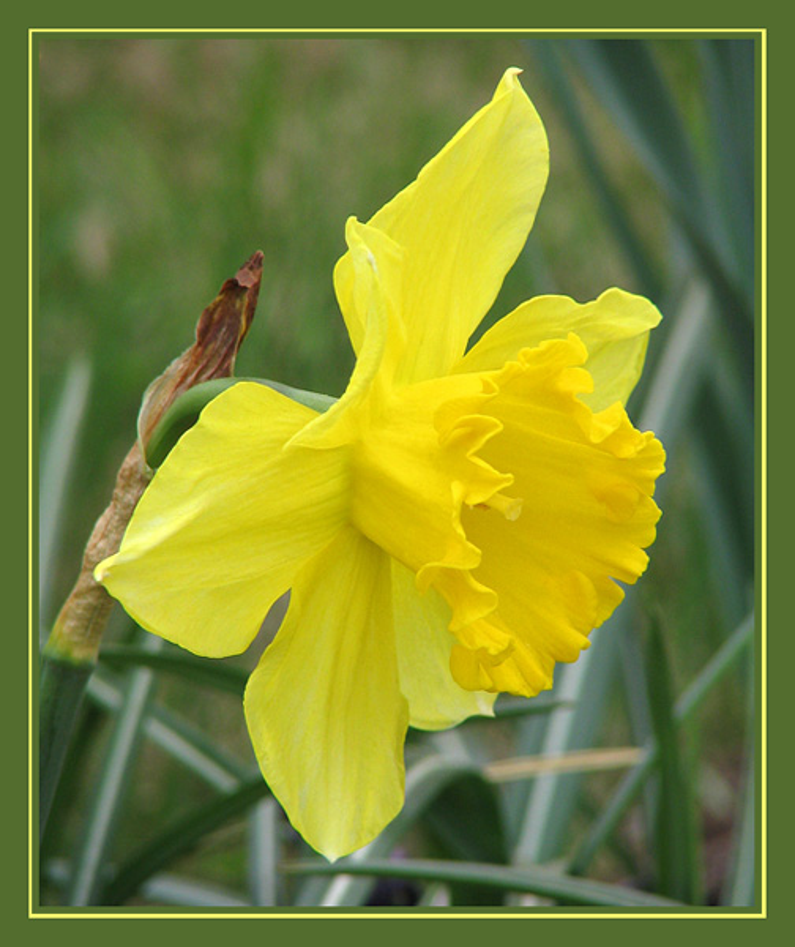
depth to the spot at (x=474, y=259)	232 mm
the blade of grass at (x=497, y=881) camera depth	260 mm
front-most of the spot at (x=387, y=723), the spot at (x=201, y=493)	The spot at (x=201, y=493)
